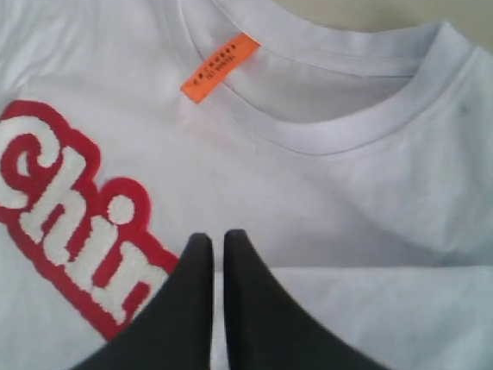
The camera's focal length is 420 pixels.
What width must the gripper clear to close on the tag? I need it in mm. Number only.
15
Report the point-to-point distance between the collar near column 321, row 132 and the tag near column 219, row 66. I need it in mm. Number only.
68
